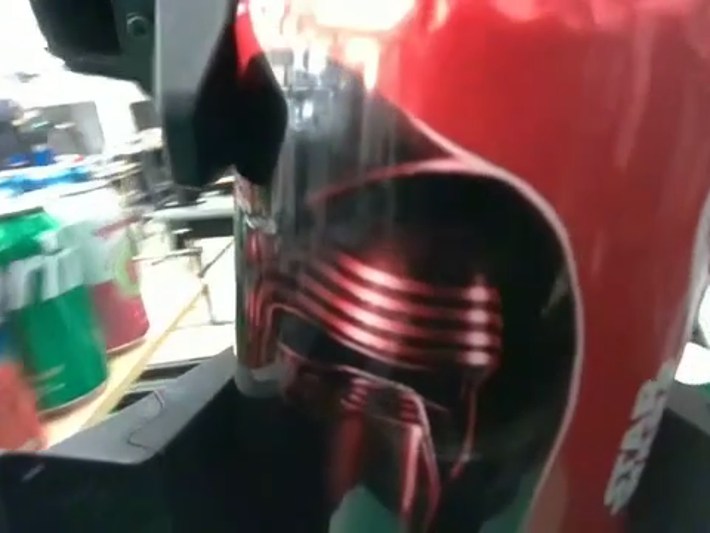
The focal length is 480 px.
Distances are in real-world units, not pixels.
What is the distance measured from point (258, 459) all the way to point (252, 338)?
0.019m

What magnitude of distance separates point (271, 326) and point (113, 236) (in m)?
0.321

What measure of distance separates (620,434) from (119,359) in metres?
0.347

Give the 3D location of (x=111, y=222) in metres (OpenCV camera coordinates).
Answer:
(-0.171, -0.031, 0.342)

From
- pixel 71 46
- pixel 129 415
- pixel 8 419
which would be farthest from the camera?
pixel 8 419

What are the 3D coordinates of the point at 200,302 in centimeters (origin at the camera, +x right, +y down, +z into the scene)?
(-15.8, 3.7, 49.5)

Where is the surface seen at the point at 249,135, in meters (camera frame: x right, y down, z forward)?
(-0.014, -0.017, 0.063)

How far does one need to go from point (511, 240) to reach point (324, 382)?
30mm

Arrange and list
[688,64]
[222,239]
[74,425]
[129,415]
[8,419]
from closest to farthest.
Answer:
[688,64]
[129,415]
[8,419]
[74,425]
[222,239]

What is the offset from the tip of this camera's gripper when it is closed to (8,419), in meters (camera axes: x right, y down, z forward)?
(-0.175, 0.051, 0.116)

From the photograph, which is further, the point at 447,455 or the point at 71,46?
the point at 71,46

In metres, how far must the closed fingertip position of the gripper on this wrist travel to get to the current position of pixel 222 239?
0.907

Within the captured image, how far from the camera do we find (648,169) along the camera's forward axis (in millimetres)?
48

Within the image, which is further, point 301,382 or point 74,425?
point 74,425

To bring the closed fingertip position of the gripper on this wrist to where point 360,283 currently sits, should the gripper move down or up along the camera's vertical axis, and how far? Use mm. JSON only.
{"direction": "up", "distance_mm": 18}

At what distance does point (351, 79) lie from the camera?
0.169 feet

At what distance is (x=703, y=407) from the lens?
2.69 inches

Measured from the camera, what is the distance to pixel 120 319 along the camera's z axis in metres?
0.342

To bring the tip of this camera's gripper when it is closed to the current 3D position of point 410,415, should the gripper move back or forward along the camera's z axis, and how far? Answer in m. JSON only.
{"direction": "back", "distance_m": 0.049}

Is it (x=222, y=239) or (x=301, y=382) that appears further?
(x=222, y=239)

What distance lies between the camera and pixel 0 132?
3271 millimetres

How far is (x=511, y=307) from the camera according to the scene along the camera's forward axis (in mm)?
54

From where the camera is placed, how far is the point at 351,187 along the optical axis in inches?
2.18

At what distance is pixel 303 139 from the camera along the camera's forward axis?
5.7 cm

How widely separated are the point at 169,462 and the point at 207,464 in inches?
0.44

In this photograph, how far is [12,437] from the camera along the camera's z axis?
0.227 meters
